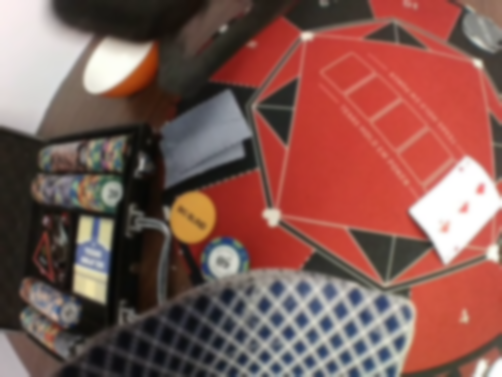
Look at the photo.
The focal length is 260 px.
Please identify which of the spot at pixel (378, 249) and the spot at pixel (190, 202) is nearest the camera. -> spot at pixel (378, 249)
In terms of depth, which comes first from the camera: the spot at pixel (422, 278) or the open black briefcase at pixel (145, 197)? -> spot at pixel (422, 278)
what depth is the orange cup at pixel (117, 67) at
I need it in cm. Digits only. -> 26.5
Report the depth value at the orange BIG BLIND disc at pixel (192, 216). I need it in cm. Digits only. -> 23.8
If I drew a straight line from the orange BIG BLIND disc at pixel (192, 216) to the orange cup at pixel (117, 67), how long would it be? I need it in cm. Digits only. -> 21.0
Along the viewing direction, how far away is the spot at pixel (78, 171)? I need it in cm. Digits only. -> 26.2
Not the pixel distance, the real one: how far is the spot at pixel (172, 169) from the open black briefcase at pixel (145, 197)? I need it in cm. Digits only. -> 4.1
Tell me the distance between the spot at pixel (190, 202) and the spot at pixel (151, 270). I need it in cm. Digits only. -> 8.2
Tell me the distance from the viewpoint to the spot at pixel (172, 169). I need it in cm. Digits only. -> 25.6
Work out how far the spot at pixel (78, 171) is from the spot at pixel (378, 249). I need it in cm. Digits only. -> 32.4
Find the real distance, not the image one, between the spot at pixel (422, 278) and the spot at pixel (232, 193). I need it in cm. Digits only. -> 18.1
